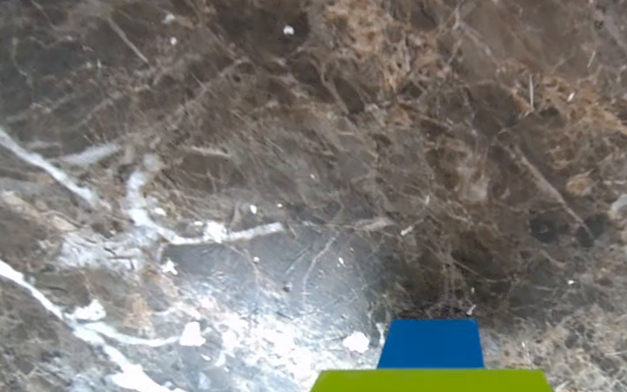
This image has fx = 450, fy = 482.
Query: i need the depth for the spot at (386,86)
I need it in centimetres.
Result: Its depth is about 15.4 cm.
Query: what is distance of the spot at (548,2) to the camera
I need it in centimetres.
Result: About 14.0 cm from the camera.
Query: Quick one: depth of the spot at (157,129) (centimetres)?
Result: 17.4 cm from the camera.
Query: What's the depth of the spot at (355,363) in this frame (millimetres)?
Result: Close to 166 mm.
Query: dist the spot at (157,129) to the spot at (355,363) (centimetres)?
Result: That's roughly 10.6 cm.
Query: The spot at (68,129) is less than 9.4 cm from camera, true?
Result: Nope.
